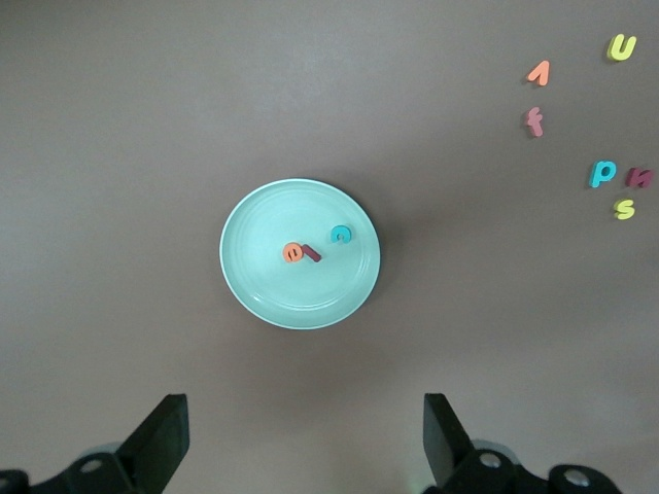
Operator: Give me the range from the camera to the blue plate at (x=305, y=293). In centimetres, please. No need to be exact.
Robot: 53 cm
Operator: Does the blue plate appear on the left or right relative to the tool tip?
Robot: Left
